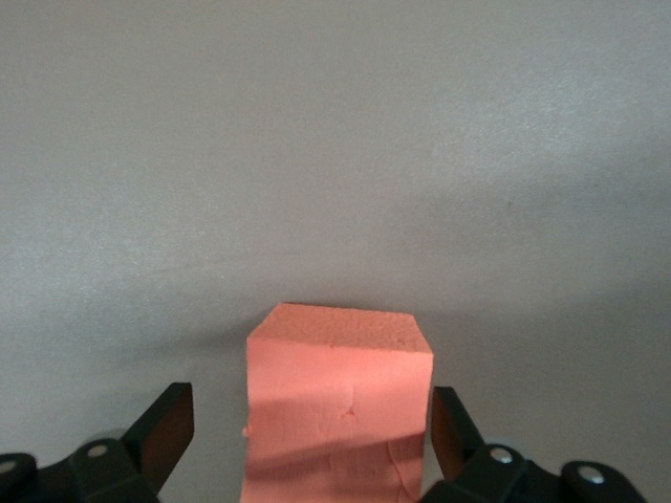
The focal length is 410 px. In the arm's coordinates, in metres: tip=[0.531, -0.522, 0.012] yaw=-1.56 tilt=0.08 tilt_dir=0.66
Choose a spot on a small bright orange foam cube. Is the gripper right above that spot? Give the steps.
Small bright orange foam cube: at (339, 403)
Going straight down, the gripper lands at: (313, 409)
Error right in the image: about 0.012 m
Error up in the image: about 0.016 m
Image right, in the arm's axes = (cos(yaw), sin(yaw)) = (cos(-1.56), sin(-1.56)) = (0.011, -1.000)
Image up, in the arm's axes = (-sin(yaw), cos(yaw)) = (1.000, 0.011)
Move = error right * image right + error up * image up = 0.012 * (0.011, -1.000) + 0.016 * (1.000, 0.011) = (0.016, -0.012) m
Goal = tip + move = (0.531, -0.522) + (0.016, -0.012) = (0.547, -0.534) m
Distance to move = sqrt(0.016^2 + (-0.012)^2) = 0.02000 m
Lined up (within 0.02 m)? 0.02000 >= 0.02, so no
